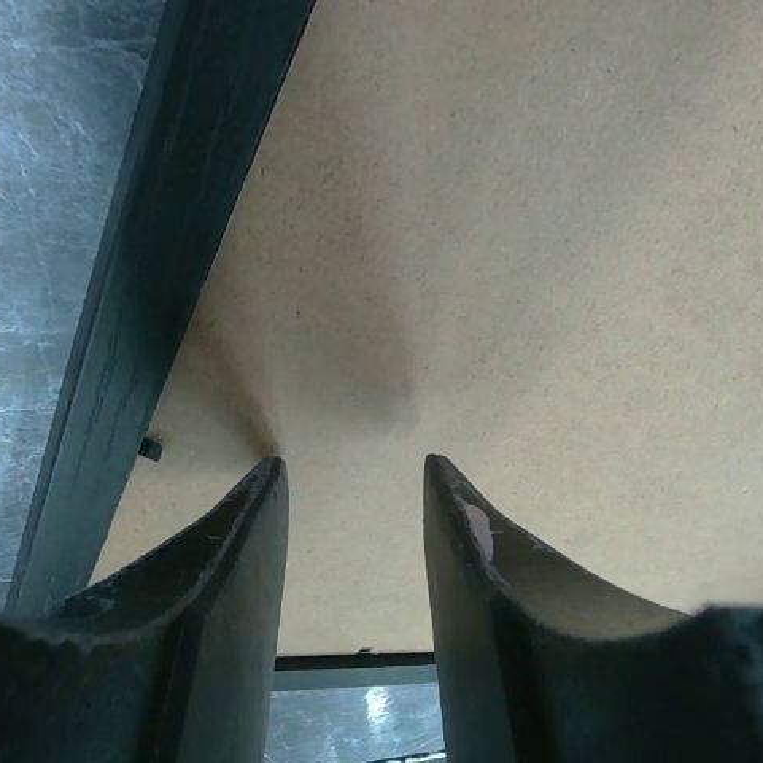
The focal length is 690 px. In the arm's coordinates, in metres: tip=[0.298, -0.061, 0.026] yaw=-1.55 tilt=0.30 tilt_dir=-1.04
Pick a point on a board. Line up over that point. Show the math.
Board: at (631, 269)
Where the gripper would land: (337, 423)
Error right in the image ≈ 0.065 m
Error up in the image ≈ 0.033 m
Image right, in the arm's axes = (cos(yaw), sin(yaw)) = (cos(-1.55), sin(-1.55)) = (0.021, -1.000)
Image up, in the arm's axes = (-sin(yaw), cos(yaw)) = (1.000, 0.021)
Move = error right × image right + error up × image up = 0.065 × (0.021, -1.000) + 0.033 × (1.000, 0.021) = (0.034, -0.064) m
Goal = tip + move = (0.298, -0.061) + (0.034, -0.064) = (0.332, -0.125) m
Length of the move = √(0.034² + (-0.064)²) = 0.072 m
Lined up before the move (within 0.02 m)? 0.072 ≥ 0.02, so no
